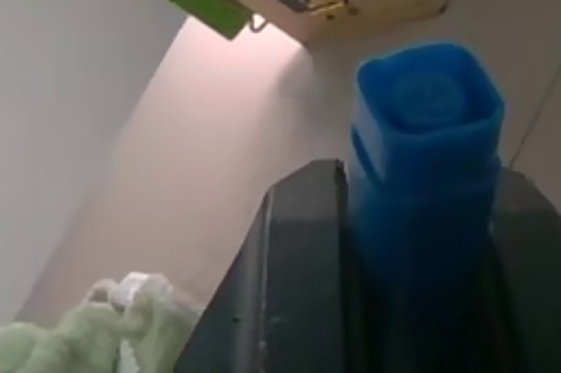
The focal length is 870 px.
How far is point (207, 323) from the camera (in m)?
0.069
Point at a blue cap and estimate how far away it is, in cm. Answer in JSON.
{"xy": [428, 121], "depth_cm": 6.5}
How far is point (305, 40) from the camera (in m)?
0.470
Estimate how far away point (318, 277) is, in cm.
7.0
